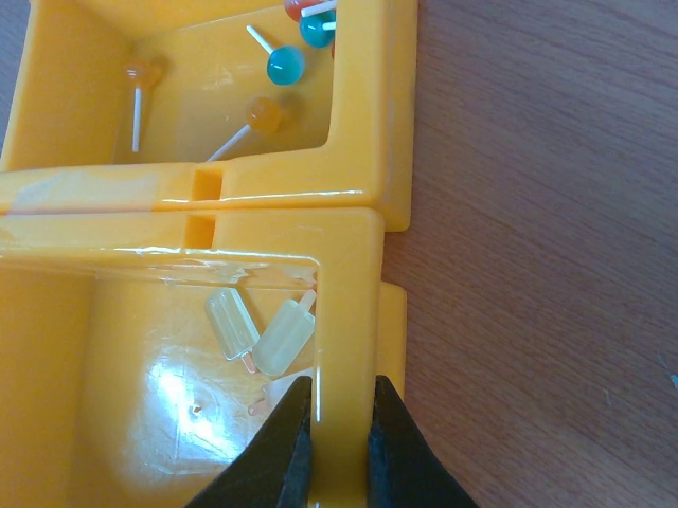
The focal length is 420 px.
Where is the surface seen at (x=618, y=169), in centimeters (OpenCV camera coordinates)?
(8.5, -2.5, 12.5)

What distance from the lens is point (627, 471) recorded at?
11.3 centimetres

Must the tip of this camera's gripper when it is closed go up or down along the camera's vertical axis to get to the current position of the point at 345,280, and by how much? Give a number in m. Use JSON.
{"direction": "up", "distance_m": 0.028}

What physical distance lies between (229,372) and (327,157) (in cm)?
10.5

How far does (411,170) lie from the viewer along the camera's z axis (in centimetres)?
14.5

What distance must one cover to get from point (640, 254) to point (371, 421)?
9.8 cm

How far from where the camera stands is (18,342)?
164mm

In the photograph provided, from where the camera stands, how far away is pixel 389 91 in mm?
91

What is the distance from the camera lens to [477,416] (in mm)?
129

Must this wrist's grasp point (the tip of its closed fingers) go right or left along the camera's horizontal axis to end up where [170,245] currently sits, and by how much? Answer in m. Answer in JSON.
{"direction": "left", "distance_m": 0.039}

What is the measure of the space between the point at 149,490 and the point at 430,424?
0.12 meters

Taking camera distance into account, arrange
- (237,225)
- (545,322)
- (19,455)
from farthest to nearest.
1. (19,455)
2. (545,322)
3. (237,225)

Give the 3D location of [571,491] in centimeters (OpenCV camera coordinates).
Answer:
(6.6, 6.8, 11.7)

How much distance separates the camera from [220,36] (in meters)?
0.19

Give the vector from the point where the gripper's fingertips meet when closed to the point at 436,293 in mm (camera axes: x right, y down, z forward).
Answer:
(32, -20, 44)

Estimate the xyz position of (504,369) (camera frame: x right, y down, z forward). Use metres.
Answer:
(0.051, 0.036, 0.128)

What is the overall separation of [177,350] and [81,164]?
3.77 inches

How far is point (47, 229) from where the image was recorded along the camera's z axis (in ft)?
0.34

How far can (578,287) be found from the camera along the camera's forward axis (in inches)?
4.89

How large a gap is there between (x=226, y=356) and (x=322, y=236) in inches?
3.78

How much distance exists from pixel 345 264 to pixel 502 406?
0.08 meters

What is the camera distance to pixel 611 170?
12.6cm

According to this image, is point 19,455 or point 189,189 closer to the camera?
point 189,189

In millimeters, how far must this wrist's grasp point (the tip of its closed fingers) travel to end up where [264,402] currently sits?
65

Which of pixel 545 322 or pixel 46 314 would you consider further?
pixel 46 314

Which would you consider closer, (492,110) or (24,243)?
(24,243)

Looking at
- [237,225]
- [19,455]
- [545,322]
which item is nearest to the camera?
[237,225]
